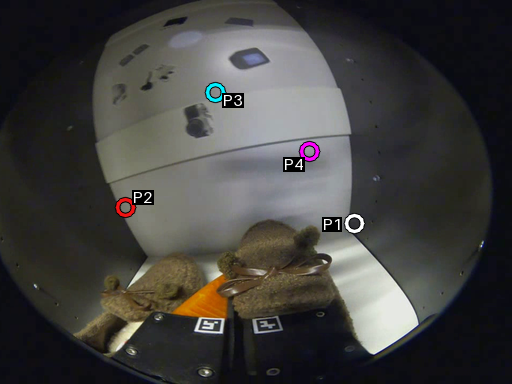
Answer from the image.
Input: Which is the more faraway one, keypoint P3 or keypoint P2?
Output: Keypoint P2
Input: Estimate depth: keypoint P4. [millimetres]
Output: Approx. 192 mm
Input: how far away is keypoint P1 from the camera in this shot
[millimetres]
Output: Approx. 217 mm
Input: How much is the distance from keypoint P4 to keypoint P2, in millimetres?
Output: Approx. 263 mm
